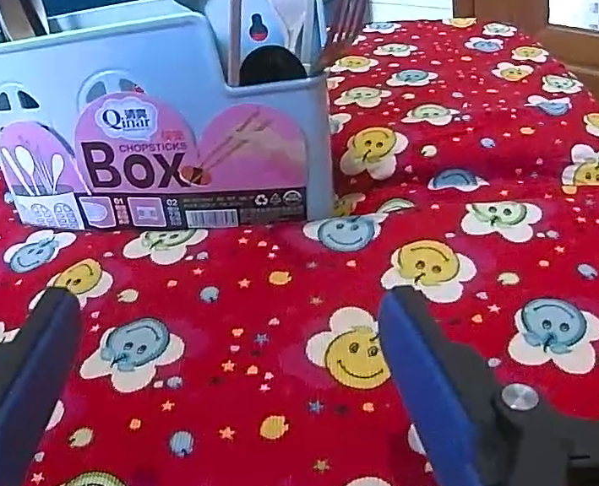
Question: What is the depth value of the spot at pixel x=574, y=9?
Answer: About 1217 mm

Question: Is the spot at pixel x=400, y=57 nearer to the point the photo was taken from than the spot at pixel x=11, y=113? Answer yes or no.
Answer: No

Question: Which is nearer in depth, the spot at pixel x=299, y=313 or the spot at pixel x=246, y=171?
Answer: The spot at pixel x=299, y=313

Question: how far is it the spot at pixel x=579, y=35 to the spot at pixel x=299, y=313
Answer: About 1440 mm

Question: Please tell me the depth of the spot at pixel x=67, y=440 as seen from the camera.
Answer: About 160 mm

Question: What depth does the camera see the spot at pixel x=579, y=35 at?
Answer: About 1238 mm

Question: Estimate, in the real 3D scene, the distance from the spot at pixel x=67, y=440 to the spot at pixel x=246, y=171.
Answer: About 145 mm

